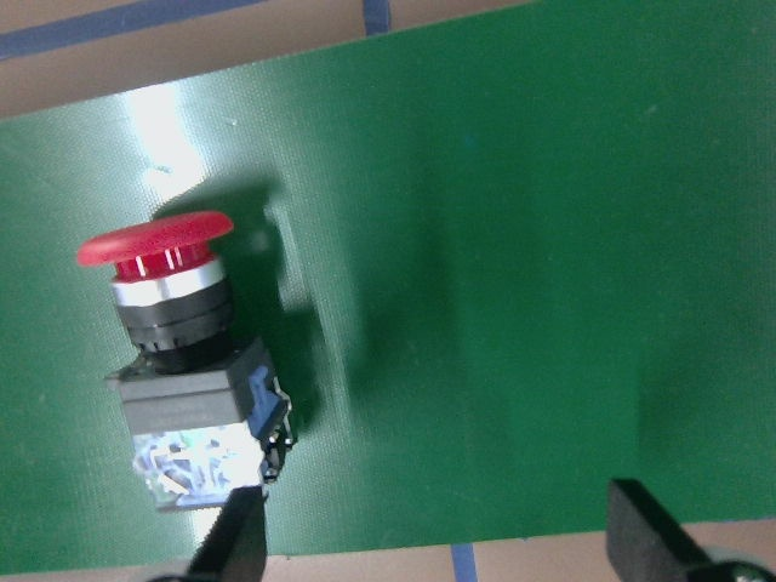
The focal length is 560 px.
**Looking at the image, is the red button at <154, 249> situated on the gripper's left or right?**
I'd say left.

